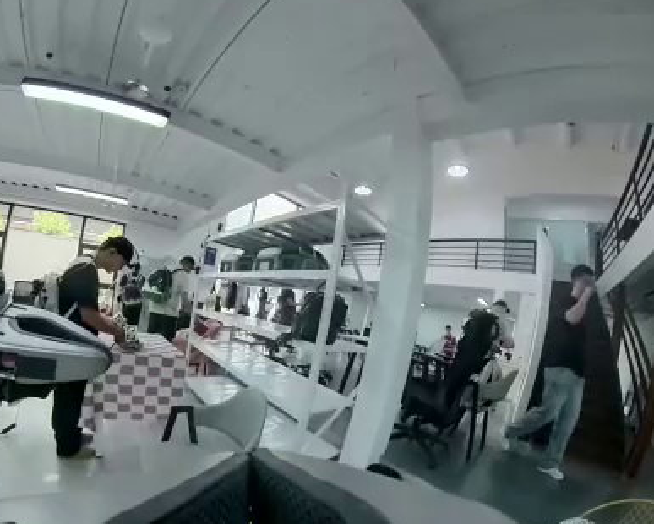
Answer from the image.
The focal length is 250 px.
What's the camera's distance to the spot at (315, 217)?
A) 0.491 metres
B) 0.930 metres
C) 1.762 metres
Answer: C) 1.762 metres
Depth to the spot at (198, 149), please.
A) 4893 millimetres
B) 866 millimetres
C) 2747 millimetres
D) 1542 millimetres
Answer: C) 2747 millimetres
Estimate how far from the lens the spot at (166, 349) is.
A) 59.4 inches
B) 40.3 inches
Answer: A) 59.4 inches
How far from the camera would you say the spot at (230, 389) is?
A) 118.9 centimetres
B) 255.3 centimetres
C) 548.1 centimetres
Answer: B) 255.3 centimetres
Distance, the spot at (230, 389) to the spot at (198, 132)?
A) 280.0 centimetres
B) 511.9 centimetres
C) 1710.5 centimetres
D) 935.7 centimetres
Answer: A) 280.0 centimetres
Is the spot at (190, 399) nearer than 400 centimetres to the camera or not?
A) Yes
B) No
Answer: A) Yes
